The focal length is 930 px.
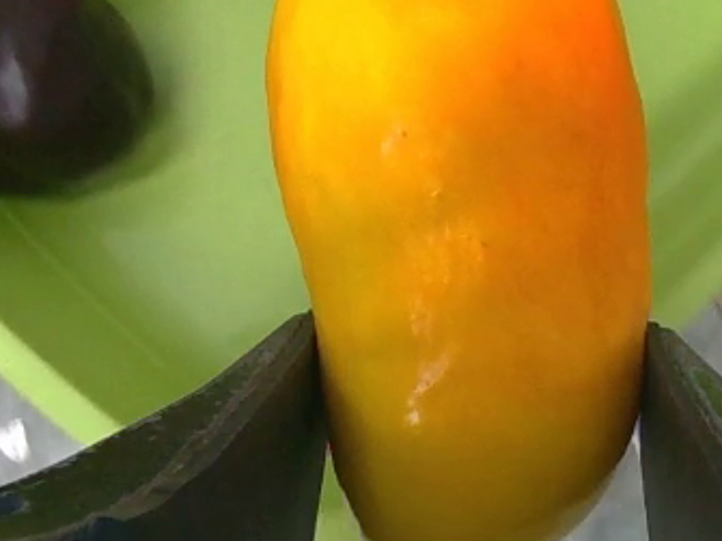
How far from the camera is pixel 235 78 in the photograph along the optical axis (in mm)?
311

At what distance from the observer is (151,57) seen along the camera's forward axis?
31.0 cm

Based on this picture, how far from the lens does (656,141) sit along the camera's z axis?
30.9 cm

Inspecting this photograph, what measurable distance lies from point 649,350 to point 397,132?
50 millimetres

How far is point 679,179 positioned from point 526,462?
0.669 ft

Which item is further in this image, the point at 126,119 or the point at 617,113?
the point at 126,119

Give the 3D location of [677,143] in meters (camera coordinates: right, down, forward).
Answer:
(0.109, -0.044, 0.307)

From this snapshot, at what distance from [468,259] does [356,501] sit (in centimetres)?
4.1

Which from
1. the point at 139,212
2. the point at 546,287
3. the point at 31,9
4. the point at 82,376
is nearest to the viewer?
the point at 546,287

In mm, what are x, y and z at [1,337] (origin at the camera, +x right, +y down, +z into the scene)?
(-76, 14, 217)

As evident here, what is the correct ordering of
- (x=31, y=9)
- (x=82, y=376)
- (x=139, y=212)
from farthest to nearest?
(x=139, y=212), (x=31, y=9), (x=82, y=376)

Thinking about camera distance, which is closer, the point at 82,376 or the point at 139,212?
the point at 82,376

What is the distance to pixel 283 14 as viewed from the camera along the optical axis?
5.28 inches

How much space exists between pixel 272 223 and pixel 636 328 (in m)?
0.187

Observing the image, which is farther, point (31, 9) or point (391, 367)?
point (31, 9)

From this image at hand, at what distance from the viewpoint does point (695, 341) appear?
1.044 feet

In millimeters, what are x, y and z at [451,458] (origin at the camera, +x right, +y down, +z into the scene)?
(12, 25, 123)

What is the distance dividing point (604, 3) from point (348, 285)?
0.183 ft

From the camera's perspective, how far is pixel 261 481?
11.0cm

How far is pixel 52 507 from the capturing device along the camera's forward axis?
0.081 metres

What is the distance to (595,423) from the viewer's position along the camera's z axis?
0.414 ft

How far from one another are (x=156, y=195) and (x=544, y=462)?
0.674ft

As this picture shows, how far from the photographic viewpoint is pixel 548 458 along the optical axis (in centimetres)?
12.4
